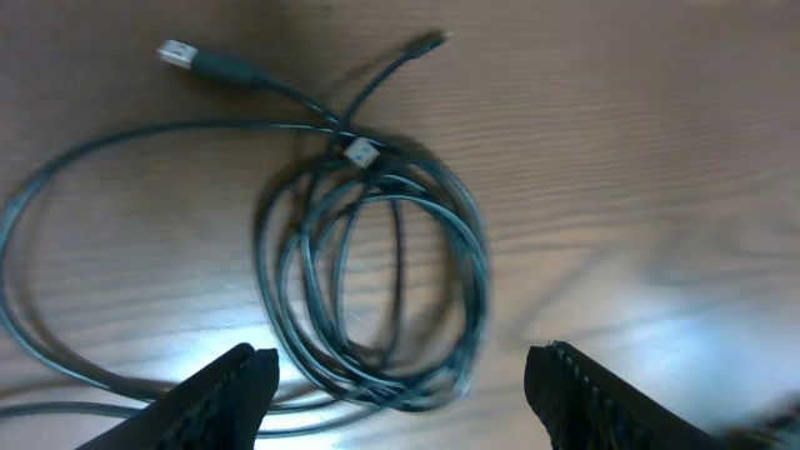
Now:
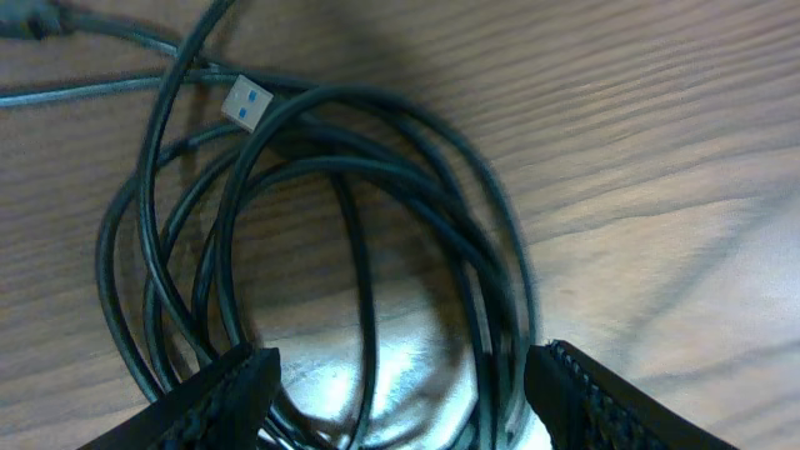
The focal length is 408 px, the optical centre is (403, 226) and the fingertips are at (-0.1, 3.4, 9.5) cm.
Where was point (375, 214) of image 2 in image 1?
[412, 226]
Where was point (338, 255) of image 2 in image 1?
[387, 247]
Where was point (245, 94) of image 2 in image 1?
[361, 147]
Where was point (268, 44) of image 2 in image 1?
[368, 117]
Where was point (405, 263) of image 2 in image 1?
[424, 257]
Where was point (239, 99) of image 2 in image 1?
[357, 149]
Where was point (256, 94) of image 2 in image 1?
[370, 149]
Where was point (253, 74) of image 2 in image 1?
[364, 135]
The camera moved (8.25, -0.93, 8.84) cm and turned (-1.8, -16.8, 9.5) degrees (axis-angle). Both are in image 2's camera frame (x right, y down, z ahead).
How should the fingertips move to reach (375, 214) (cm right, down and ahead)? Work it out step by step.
In image 1: (412, 226)
Lens distortion: small
Without the rotation = (412, 226) rotated by (1.8, 16.8, -9.5) degrees = (534, 201)
Shift in x = 534 − 375 = 159 px
Pixels from centre = 534 − 403 = 131 px
Depth = (focal length × move right − pixels from centre × move ahead) ÷ shift = (408 × 8.25 − 131 × 8.84) ÷ 159 = (3366 − 1158.04) ÷ 159 = 2207.96 ÷ 159 = 13.9 cm
Right of the camera = (x − centre x) × depth ÷ focal length = (375 − 403) × 13.9 ÷ 408 = -1.0 cm
Down from the camera = (y − centre y) × depth ÷ focal length = (214 − 226) × 13.9 ÷ 408 = -0.4 cm
From the fingertips = (right, down, depth) − fingertips = (-1.0, -0.4, 13.9) − (-0.1, 3.4, 9.5) = (-0.9, -3.8, 4.4) cm
Would closing now pinch that exact spot? no
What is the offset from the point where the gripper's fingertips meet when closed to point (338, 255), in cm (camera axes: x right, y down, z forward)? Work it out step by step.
In image 1: (387, 247)
Lens distortion: small
Without the rotation = (387, 247) rotated by (1.8, 16.8, -9.5) degrees = (511, 227)
Shift in x = 511 − 338 = 173 px
Pixels from centre = 511 − 403 = 108 px
Depth = (focal length × move right − pixels from centre × move ahead) ÷ shift = (408 × 8.25 − 108 × 8.84) ÷ 173 = (3366 − 954.72) ÷ 173 = 2411.28 ÷ 173 = 13.9 cm
Right of the camera = (x − centre x) × depth ÷ focal length = (338 − 403) × 13.9 ÷ 408 = -2.2 cm
Down from the camera = (y − centre y) × depth ÷ focal length = (255 − 226) × 13.9 ÷ 408 = 1.0 cm
From the fingertips = (right, down, depth) − fingertips = (-2.2, 1.0, 13.9) − (-0.1, 3.4, 9.5) = (-2.1, -2.4, 4.4) cm
Would closing now pinch that exact spot? no
